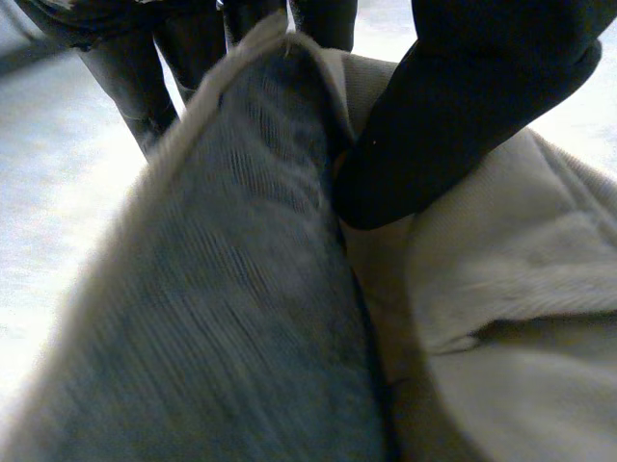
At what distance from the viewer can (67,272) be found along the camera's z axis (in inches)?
29.78

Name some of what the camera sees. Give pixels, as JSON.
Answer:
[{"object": "shorts", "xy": [521, 259]}]
